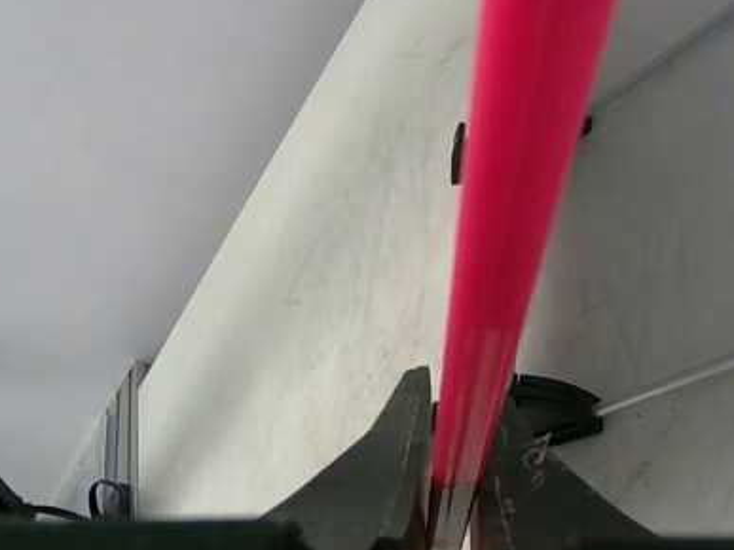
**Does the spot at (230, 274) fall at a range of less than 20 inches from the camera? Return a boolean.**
False

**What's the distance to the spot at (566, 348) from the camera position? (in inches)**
11.1 inches

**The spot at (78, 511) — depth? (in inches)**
31.4 inches

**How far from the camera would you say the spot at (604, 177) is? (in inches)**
12.0 inches

